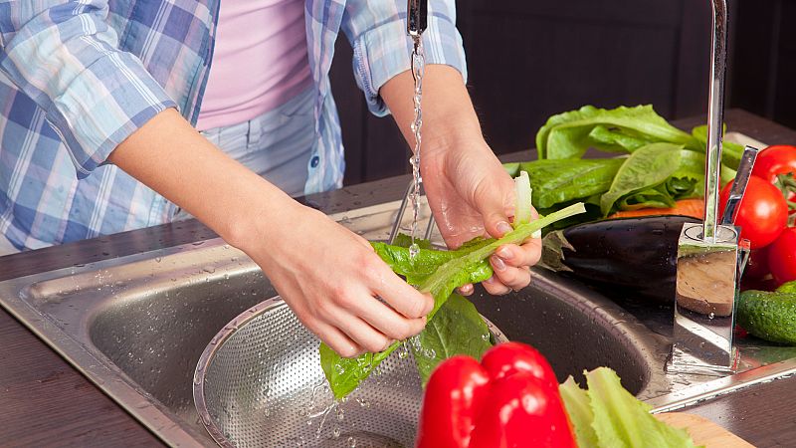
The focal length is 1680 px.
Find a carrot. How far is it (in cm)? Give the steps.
Pixel: (676, 210)
Edges: (608, 217), (703, 207)
Size in the image = √((703 - 608)² + (217 - 207)²) = 96 px
Physical size ≈ 8.7 cm
Distance = focal length · physical size / size in the image = 1680 · 8.7 / 96 = 152.2 cm
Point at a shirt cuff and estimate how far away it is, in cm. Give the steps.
Pixel: (105, 108)
Edges: (66, 146), (145, 69)
Size in the image = √((145 - 66)² + (146 - 69)²) = 110 px
Physical size ≈ 9.0 cm
Distance = focal length · physical size / size in the image = 1680 · 9.0 / 110 = 137.5 cm
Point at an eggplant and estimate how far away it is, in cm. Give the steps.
Pixel: (621, 255)
Edges: (543, 251), (677, 255)
Size in the image = √((677 - 543)² + (255 - 251)²) = 134 px
Physical size ≈ 11.4 cm
Distance = focal length · physical size / size in the image = 1680 · 11.4 / 134 = 142.9 cm
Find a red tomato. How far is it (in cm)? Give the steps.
Pixel: (759, 211)
Edges: (749, 177), (772, 241)
Size in the image = √((772 - 749)² + (241 - 177)²) = 68 px
Physical size ≈ 5.7 cm
Distance = focal length · physical size / size in the image = 1680 · 5.7 / 68 = 140.8 cm
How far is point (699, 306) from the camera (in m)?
1.323
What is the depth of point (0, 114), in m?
1.624
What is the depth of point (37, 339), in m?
1.365
